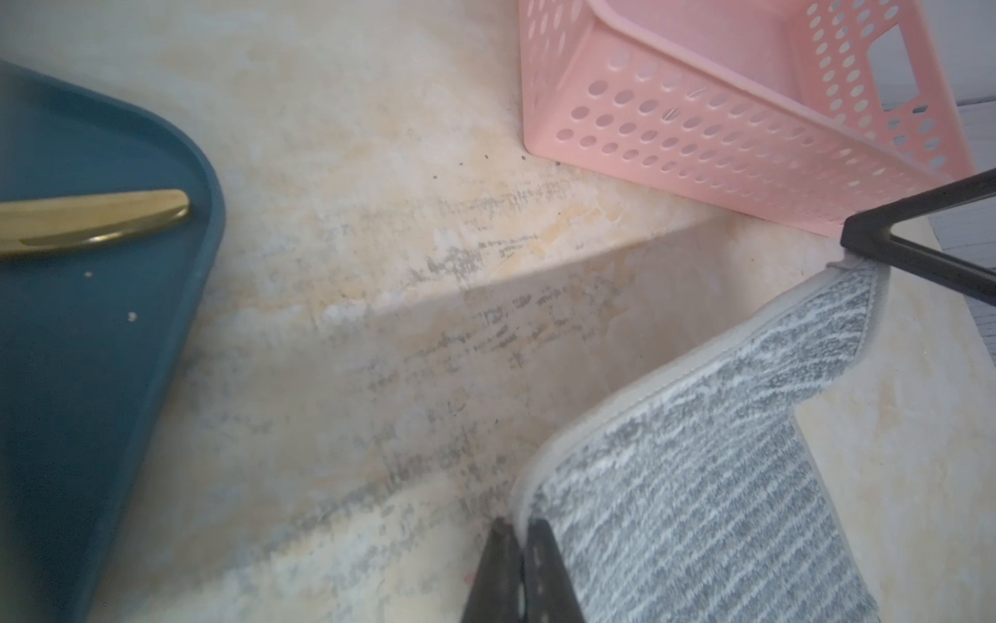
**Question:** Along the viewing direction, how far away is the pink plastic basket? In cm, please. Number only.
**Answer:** 16.2

